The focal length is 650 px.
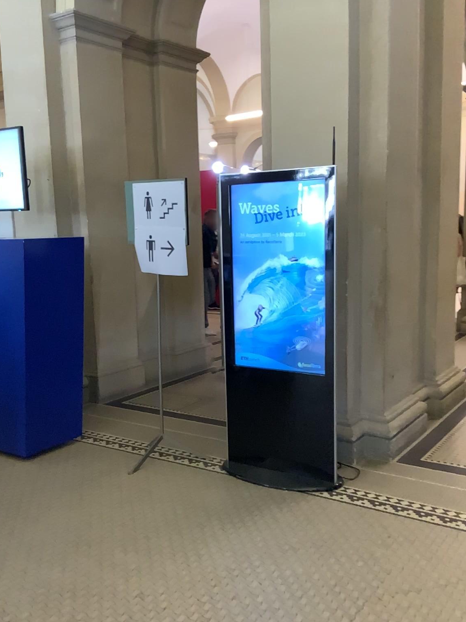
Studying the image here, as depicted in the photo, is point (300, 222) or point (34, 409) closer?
point (300, 222)

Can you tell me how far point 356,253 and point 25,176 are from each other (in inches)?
90.9

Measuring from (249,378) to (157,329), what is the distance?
685mm

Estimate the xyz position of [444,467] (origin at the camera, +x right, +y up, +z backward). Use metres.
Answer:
(1.31, -0.96, -4.00)

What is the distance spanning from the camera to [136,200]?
4080 mm

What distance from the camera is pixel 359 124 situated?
3976mm

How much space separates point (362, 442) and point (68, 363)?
206 cm

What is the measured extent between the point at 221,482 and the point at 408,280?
194cm

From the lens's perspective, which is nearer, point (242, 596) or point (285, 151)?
point (242, 596)

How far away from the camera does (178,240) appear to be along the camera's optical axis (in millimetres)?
4142

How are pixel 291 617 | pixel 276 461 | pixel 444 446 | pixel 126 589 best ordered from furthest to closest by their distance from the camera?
pixel 444 446 > pixel 276 461 > pixel 126 589 > pixel 291 617

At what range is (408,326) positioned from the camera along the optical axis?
15.4 feet

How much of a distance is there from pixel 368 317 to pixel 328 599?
1933 millimetres

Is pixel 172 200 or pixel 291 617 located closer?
pixel 291 617

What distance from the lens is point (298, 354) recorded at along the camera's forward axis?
3.83 metres

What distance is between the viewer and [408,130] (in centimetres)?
431

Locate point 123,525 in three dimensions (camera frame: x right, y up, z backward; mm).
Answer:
(-564, -1106, -3328)

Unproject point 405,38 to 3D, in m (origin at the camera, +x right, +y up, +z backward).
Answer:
(1.07, 1.69, -4.12)

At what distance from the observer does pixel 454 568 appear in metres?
2.84

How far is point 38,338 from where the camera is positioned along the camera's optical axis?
4314 millimetres

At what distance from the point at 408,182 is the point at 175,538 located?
9.07ft

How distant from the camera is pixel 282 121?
13.8 feet

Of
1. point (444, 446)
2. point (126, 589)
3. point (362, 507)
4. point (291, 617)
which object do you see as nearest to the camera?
point (291, 617)
